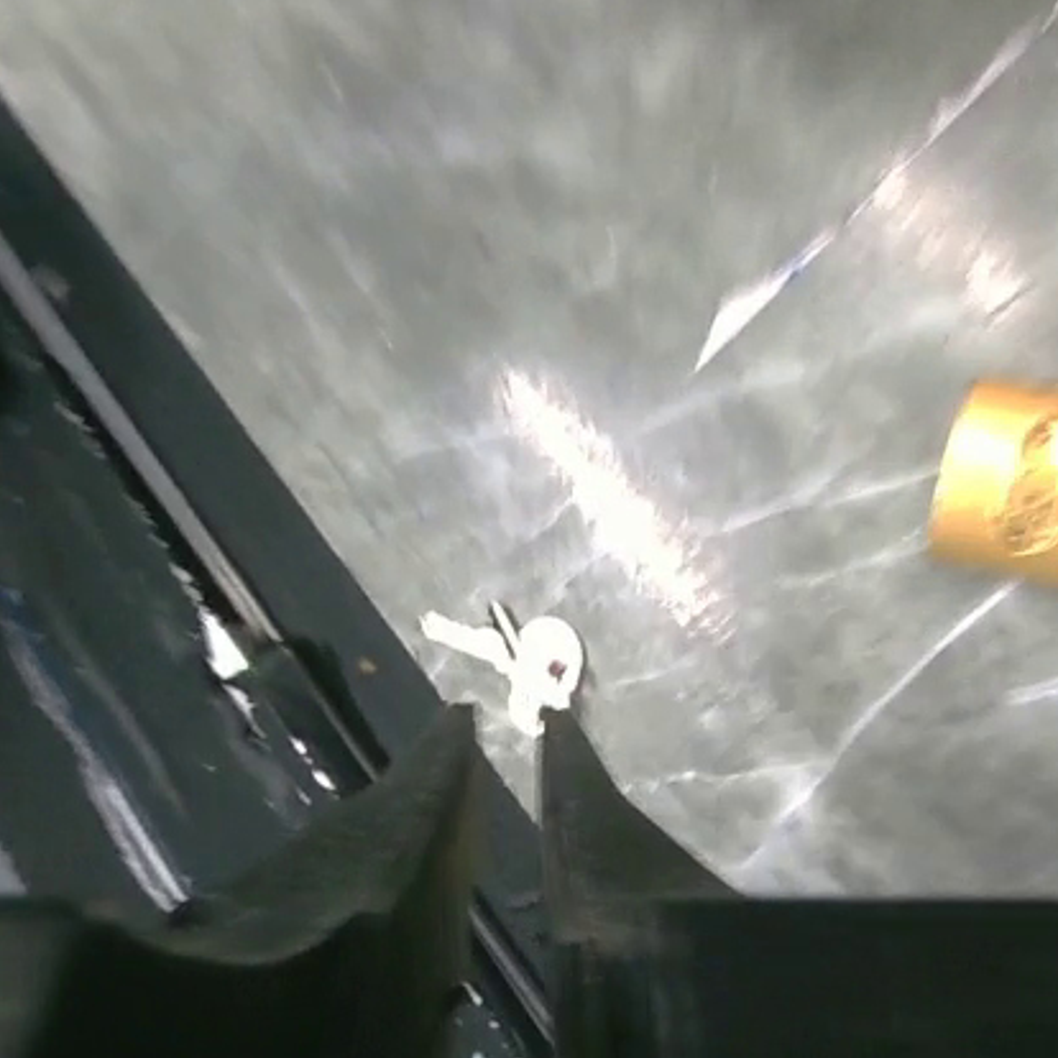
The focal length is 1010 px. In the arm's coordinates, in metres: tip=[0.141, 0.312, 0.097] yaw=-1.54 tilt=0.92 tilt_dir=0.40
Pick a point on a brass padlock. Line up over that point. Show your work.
Brass padlock: pixel (1038, 474)
Spot straight below the gripper: (690, 669)
Error right in the picture ≈ 0.071 m
Error up in the picture ≈ 0.040 m
Picture right, in the arm's axes = (cos(yaw), sin(yaw)) = (cos(-1.54), sin(-1.54)) = (0.031, -1.000)
Picture up, in the arm's axes = (-sin(yaw), cos(yaw)) = (1.000, 0.031)
Move = error right × picture right + error up × picture up = 0.071 × (0.031, -1.000) + 0.040 × (1.000, 0.031) = (0.042, -0.070) m
Goal = tip + move = (0.141, 0.312) + (0.042, -0.070) = (0.183, 0.242) m
Distance to move = √(0.042² + (-0.070)²) = 0.082 m
Lined up before moving (within 0.02 m)? 0.082 ≥ 0.02, so no
